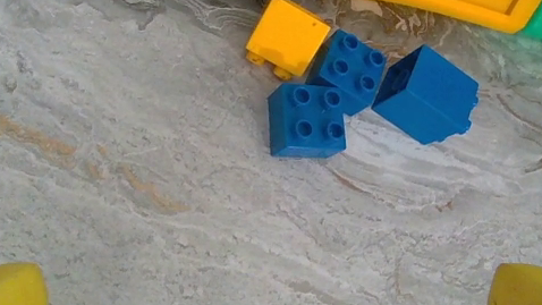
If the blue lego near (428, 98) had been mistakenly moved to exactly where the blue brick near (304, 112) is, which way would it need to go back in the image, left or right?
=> right
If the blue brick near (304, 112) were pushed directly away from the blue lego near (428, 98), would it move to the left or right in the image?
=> left
